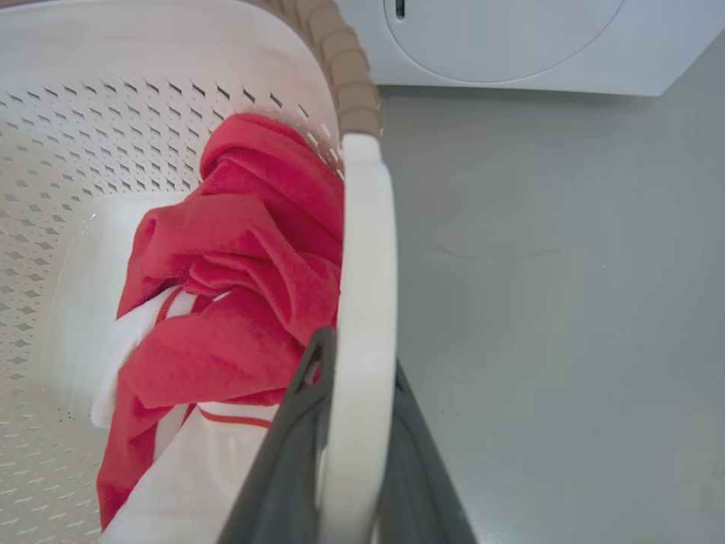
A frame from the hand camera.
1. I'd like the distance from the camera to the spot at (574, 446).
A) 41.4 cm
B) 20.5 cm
B
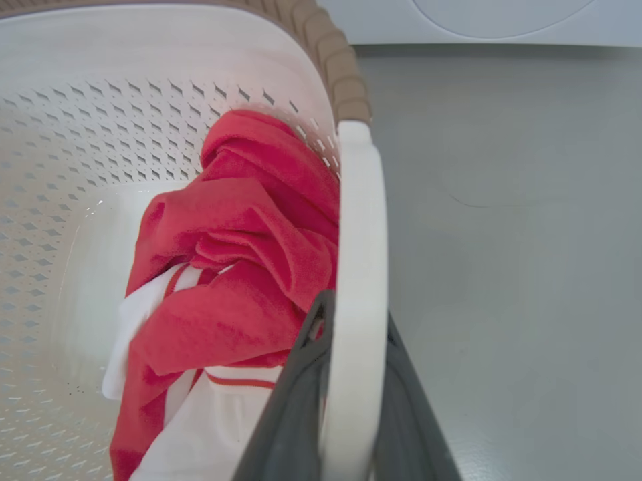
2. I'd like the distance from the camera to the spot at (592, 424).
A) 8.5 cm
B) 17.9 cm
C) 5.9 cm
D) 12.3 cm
B
